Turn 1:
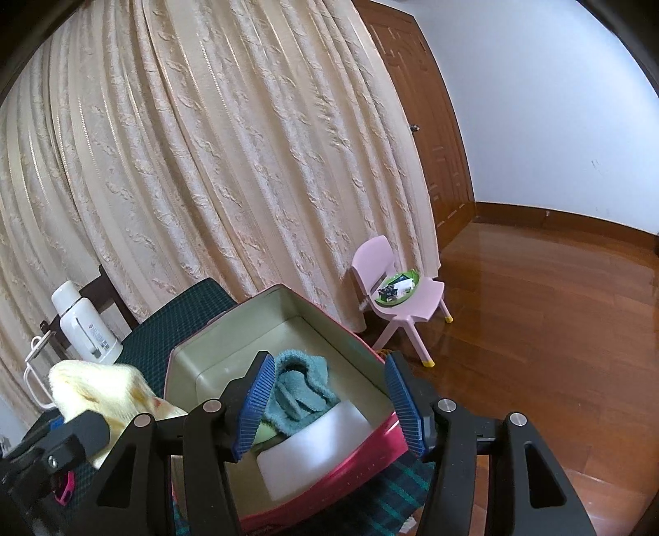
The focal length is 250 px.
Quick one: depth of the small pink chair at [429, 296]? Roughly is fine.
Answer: 100 centimeters
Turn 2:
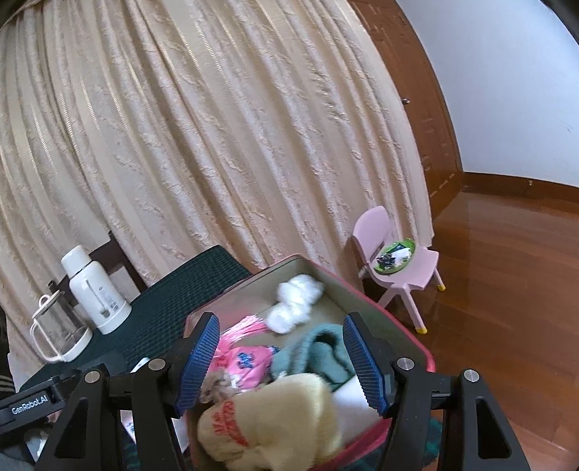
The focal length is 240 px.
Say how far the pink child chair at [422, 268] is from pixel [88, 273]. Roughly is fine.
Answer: 117 centimeters
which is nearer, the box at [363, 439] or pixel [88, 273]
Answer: the box at [363, 439]
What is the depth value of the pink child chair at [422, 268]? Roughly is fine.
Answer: 91 centimeters
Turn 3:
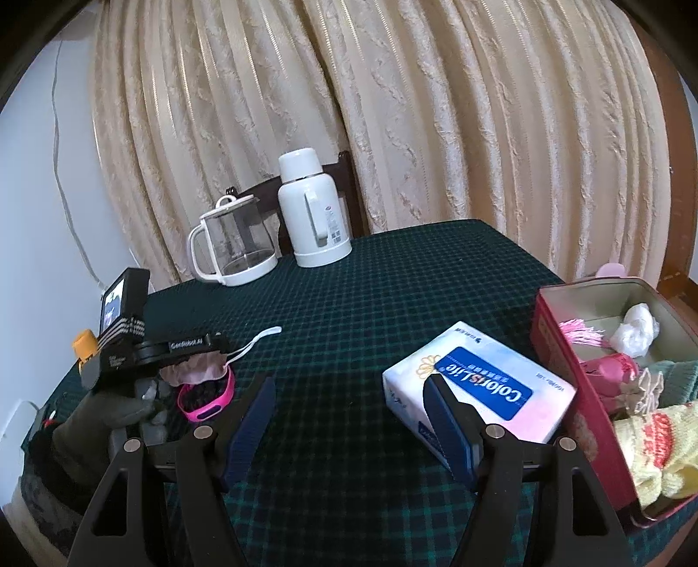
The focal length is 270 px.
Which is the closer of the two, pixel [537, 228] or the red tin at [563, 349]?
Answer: the red tin at [563, 349]
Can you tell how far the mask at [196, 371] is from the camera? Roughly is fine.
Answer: 29 centimeters
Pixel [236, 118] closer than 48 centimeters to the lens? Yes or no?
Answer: no
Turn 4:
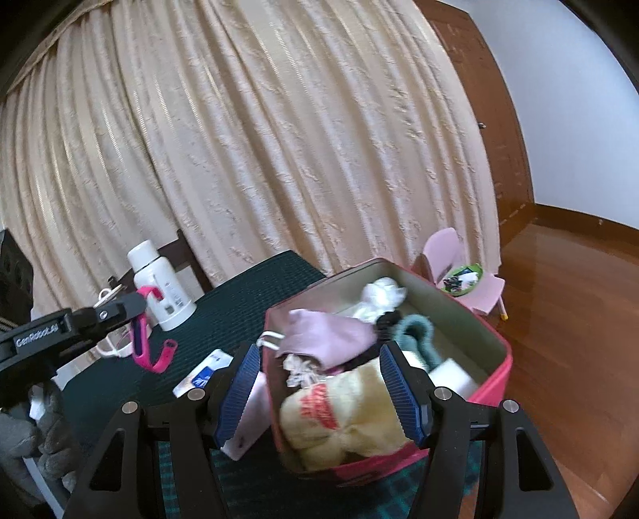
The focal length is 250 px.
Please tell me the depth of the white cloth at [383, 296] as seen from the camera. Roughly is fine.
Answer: 28 centimeters
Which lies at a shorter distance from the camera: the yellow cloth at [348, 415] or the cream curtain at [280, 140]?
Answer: the yellow cloth
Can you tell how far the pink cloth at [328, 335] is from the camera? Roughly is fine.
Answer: 19 centimeters
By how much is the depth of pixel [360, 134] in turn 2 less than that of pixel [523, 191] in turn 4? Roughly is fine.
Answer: 40 centimeters
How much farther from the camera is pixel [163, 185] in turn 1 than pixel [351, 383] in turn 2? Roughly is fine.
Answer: 46 centimeters
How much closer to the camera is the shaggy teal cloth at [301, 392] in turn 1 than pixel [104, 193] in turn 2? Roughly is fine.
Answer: 41 centimeters
